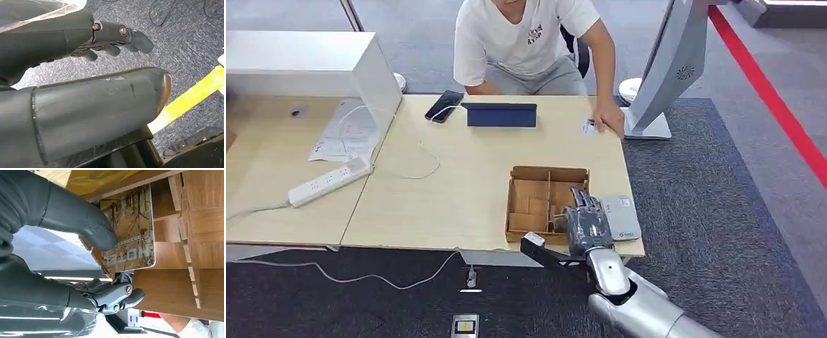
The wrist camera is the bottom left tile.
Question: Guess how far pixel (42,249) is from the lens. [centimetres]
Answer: Close to 292 centimetres.

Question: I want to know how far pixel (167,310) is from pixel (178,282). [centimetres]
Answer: Around 4 centimetres, point to point.

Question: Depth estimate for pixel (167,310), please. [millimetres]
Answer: Around 208 millimetres.

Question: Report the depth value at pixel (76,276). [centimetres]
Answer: Roughly 428 centimetres.

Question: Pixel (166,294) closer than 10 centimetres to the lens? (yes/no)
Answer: no

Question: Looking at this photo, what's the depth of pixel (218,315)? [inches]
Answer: Roughly 7 inches.

